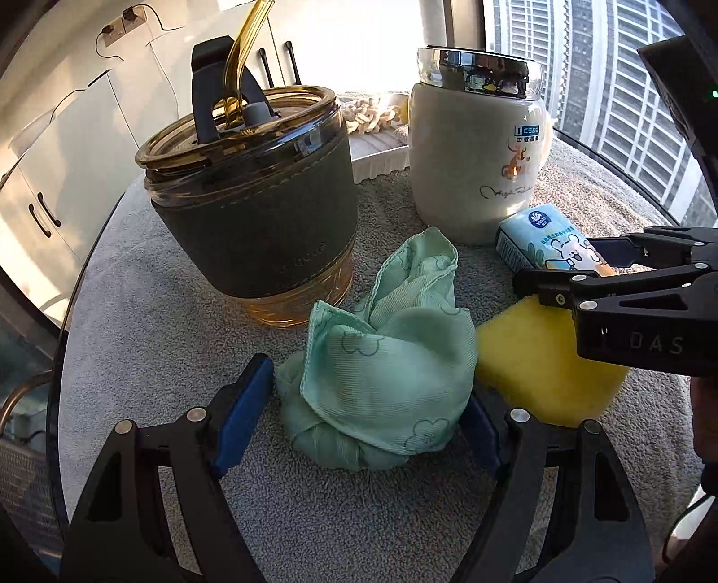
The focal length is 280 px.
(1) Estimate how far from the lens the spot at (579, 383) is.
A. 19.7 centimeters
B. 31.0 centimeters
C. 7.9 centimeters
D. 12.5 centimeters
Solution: C
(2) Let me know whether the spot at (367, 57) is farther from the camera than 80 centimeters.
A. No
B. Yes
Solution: A
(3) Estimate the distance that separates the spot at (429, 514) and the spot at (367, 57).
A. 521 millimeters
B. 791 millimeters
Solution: B
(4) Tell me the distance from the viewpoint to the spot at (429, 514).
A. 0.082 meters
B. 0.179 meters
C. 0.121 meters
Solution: A
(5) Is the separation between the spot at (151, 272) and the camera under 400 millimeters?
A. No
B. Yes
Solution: B
